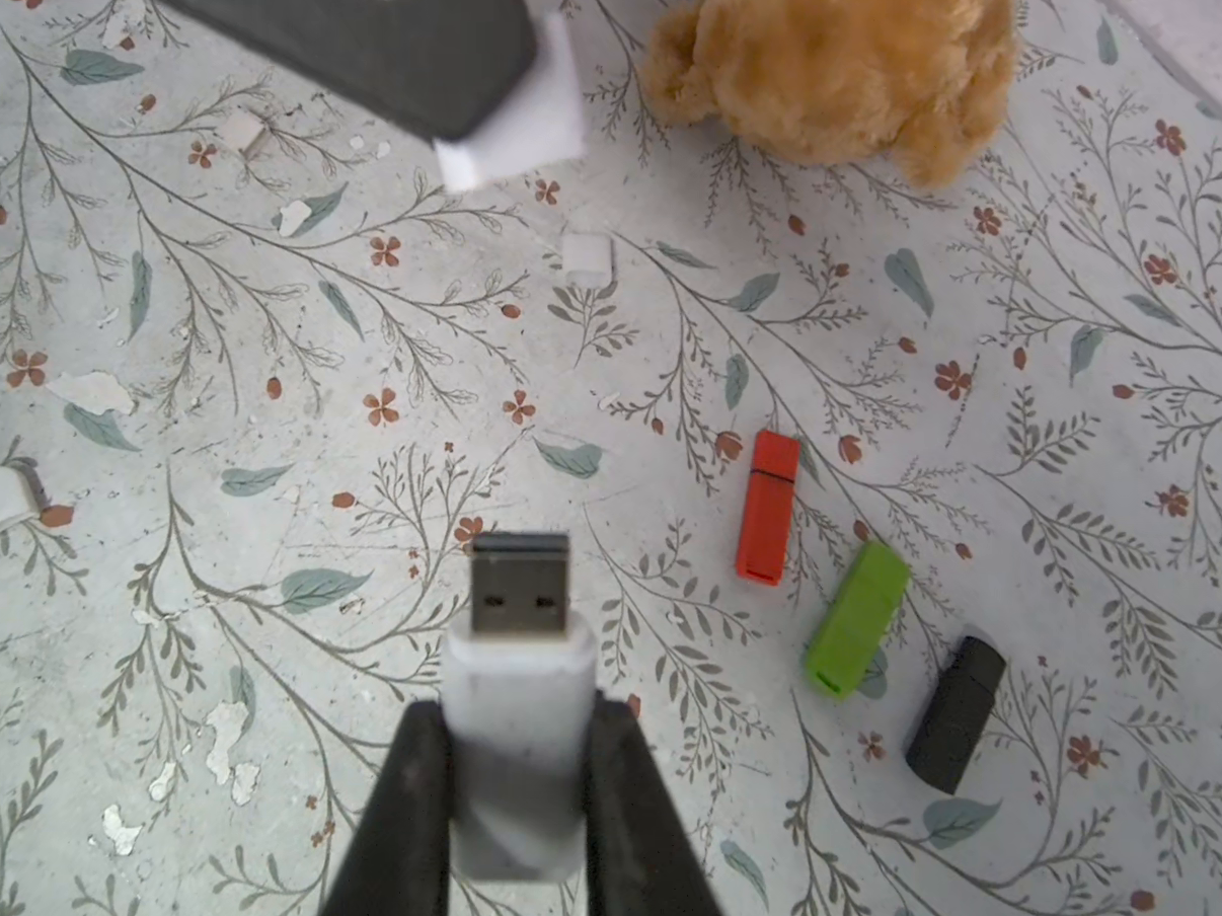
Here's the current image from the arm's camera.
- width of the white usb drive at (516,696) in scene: 0.8 inches
